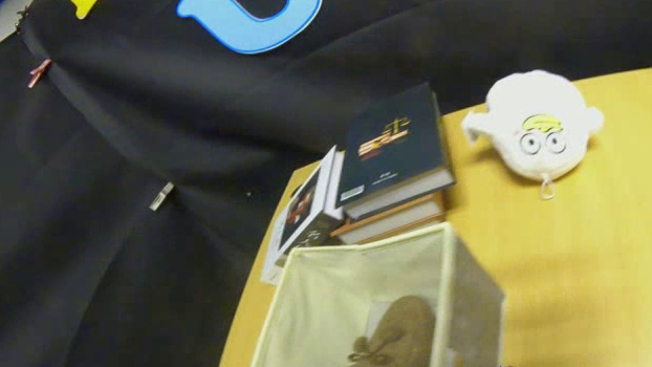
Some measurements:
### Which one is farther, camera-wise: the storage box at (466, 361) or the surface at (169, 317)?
the surface at (169, 317)

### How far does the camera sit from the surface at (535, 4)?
0.522 m

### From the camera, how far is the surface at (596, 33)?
0.506 m

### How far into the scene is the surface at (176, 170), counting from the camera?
1.100 m

